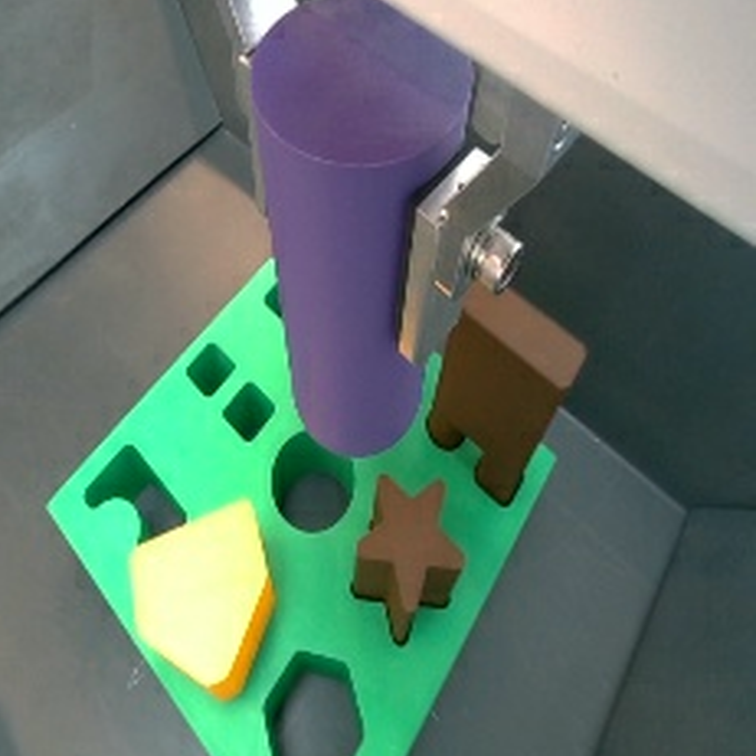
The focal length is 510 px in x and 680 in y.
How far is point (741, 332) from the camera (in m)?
0.29
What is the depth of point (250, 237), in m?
0.48
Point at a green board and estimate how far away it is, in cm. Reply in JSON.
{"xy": [220, 423], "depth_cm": 33.7}
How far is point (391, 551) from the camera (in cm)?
25.0
